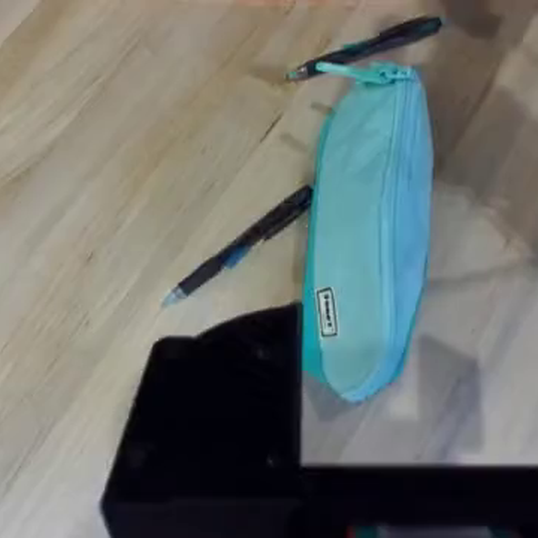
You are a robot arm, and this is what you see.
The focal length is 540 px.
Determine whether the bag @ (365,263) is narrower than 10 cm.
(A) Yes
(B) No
A
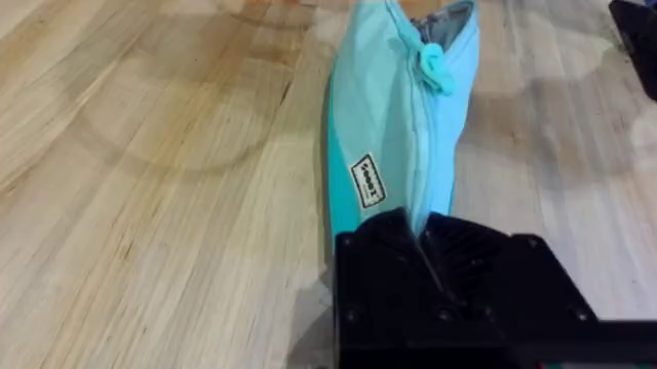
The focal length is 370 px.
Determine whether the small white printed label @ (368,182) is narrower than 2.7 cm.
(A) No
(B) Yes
B
